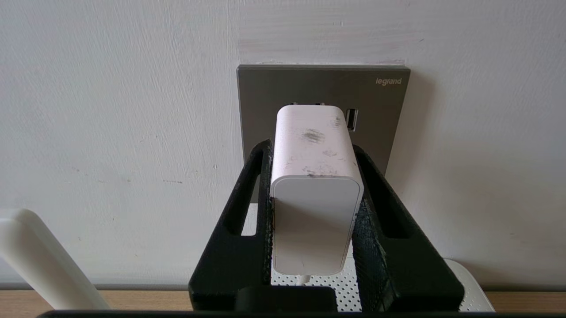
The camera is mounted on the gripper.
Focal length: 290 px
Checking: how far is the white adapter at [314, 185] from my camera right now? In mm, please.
Looks like 87 mm.
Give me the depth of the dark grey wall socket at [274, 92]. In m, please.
Close to 0.144 m.
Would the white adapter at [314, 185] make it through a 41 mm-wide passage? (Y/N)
Y.
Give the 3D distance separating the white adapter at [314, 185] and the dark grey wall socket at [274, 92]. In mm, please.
Just about 73 mm.
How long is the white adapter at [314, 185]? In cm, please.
6.8 cm or so.
